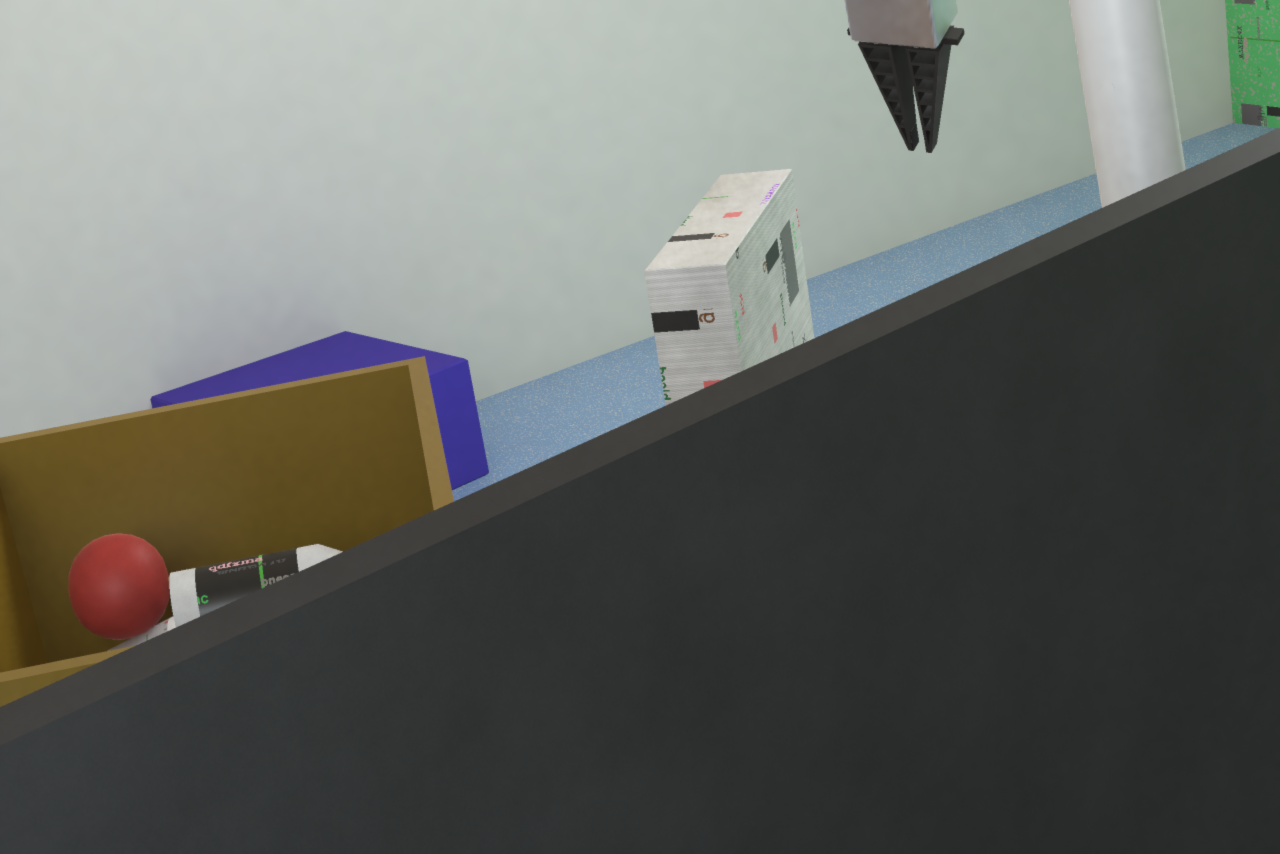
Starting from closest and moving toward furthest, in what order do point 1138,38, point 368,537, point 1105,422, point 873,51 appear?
1. point 1105,422
2. point 1138,38
3. point 368,537
4. point 873,51

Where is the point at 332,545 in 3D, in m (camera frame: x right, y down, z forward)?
(-0.208, 0.080, 1.536)

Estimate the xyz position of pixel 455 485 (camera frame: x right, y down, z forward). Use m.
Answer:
(-0.313, 0.099, 3.861)

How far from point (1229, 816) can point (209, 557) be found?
816 millimetres

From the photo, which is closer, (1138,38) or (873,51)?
(1138,38)

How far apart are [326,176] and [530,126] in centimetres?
43.0

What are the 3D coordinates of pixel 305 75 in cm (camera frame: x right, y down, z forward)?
(-58.1, -61.1, 394.9)

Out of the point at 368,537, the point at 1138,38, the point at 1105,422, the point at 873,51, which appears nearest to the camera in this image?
the point at 1105,422

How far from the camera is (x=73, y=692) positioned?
56.1cm

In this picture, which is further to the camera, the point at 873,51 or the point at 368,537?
the point at 873,51

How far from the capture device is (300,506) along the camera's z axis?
4.999 feet

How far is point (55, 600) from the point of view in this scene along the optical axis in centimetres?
151.9

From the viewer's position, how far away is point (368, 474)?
4.998ft

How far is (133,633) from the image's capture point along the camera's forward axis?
1.371m

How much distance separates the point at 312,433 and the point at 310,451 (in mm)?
13

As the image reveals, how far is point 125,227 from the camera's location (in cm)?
381.4

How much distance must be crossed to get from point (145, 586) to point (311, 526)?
189mm

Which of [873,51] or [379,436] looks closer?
[379,436]

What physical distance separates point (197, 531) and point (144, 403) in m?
2.445

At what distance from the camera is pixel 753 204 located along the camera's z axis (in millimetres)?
1536

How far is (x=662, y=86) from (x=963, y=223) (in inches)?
33.86

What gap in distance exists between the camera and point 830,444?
0.713m

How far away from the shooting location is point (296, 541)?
153.1 cm
